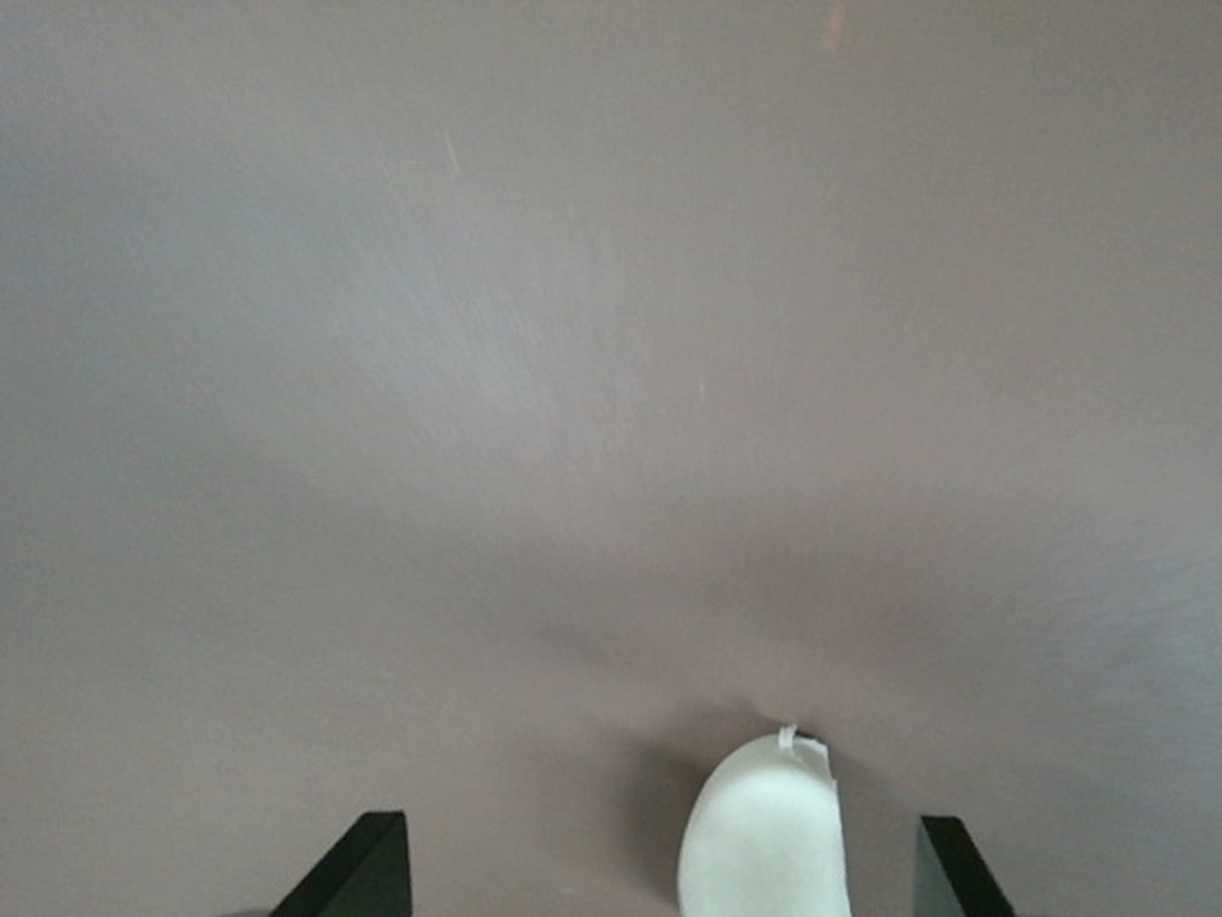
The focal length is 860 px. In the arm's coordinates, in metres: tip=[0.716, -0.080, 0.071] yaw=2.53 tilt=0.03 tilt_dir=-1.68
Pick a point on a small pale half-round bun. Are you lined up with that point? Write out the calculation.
Small pale half-round bun: at (764, 902)
Spot straight below the gripper: (683, 747)
Gap right in the image ≈ 0.021 m
Gap up in the image ≈ -0.029 m
Image right, in the arm's axes = (cos(yaw), sin(yaw)) = (cos(2.53), sin(2.53)) = (-0.819, 0.574)
Image up, in the arm's axes = (-sin(yaw), cos(yaw)) = (-0.574, -0.819)
Move = gap right * image right + gap up * image up = 0.021 * (-0.819, 0.574) + (-0.029) * (-0.574, -0.819) = (-0.001, 0.036) m
Target = tip + move = (0.716, -0.080) + (-0.001, 0.036) = (0.715, -0.044) m
Distance to move = sqrt((-0.001)^2 + 0.036^2) = 0.036 m
Lined up (within 0.02 m)? 0.036 >= 0.02, so no
